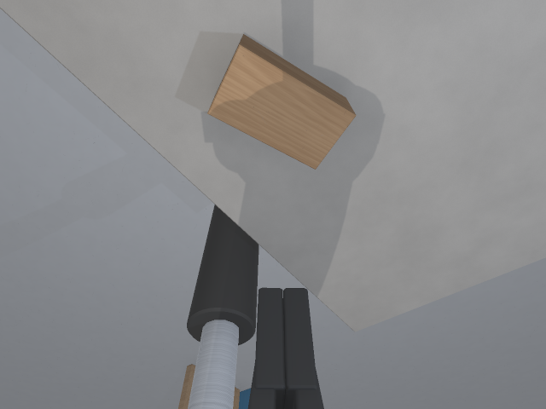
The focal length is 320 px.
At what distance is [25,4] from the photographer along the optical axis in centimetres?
21.7

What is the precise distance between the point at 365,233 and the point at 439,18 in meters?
0.202

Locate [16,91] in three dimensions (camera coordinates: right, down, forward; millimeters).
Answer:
(-805, -355, 1004)

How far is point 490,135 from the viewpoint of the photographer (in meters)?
0.277

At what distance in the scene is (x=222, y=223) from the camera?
0.525 m

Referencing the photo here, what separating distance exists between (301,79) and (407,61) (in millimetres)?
88

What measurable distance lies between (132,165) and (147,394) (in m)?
1.902

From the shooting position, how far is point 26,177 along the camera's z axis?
3.915ft

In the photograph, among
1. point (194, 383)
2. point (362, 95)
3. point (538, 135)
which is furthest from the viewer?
point (194, 383)

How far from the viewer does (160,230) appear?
4.442ft

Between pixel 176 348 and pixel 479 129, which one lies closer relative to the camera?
pixel 479 129

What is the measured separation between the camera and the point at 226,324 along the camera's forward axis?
0.400m

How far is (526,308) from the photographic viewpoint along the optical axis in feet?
5.567

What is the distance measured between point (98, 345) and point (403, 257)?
207.7 centimetres

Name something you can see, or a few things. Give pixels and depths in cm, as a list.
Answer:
- block (280, 104): 21.9 cm

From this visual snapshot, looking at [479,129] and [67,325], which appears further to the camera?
[67,325]

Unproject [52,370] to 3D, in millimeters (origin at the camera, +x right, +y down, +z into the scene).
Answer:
(-1423, 1071, 2063)

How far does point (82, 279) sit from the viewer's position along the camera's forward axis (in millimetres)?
1536
